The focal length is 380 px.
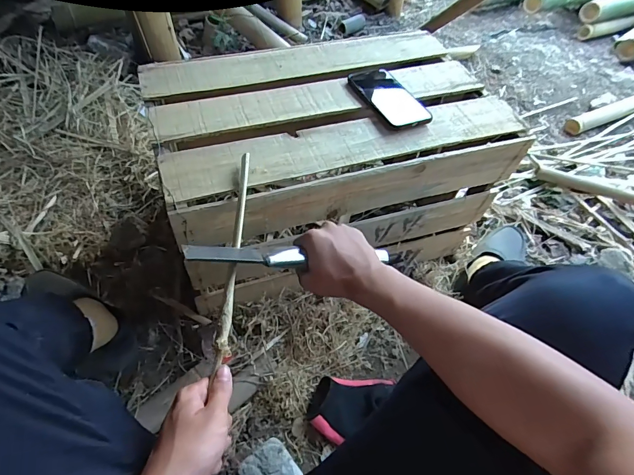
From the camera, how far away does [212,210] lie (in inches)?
20.05

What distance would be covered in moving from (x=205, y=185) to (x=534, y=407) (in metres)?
0.431

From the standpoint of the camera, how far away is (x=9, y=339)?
299 millimetres

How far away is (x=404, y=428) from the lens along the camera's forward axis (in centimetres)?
42.6

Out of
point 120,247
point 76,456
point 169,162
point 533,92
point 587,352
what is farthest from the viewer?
point 533,92

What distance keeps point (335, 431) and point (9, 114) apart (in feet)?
3.690

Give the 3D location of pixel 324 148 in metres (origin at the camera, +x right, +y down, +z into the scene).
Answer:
(0.009, -0.135, 0.577)

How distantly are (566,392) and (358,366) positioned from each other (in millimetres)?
476

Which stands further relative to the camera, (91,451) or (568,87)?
(568,87)

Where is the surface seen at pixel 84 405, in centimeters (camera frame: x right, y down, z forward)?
(-20.5, 14.8, 31.8)

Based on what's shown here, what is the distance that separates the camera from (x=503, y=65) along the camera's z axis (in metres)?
1.530

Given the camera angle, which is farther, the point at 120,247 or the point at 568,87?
the point at 568,87

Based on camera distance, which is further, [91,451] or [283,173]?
[283,173]

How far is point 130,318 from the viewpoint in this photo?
73.4 centimetres

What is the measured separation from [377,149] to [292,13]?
47.81 inches

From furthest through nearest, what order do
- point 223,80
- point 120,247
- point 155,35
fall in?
1. point 155,35
2. point 120,247
3. point 223,80

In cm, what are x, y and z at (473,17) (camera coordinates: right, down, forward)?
(73.6, -104.4, 184.8)

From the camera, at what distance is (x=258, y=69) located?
684 mm

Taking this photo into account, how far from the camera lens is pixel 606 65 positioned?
1.587 m

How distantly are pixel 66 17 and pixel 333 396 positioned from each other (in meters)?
1.502

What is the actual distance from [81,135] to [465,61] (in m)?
1.365

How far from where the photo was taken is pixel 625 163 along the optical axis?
3.914 ft

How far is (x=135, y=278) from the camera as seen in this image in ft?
2.510
